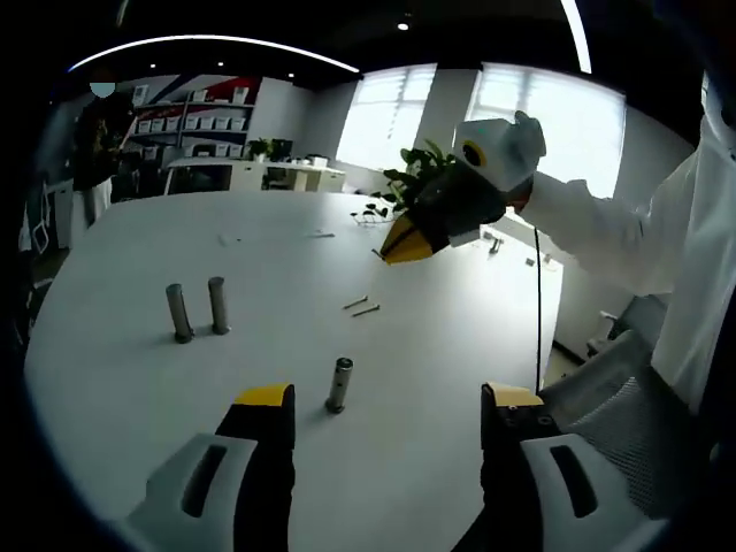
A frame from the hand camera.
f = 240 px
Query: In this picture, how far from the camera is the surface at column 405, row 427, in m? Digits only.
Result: 0.20
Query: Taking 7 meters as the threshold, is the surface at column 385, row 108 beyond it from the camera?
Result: No.
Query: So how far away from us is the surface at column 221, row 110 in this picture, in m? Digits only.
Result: 3.18
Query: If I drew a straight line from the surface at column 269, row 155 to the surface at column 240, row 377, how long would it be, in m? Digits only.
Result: 3.68
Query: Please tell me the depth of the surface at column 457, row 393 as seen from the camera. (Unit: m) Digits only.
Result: 0.25
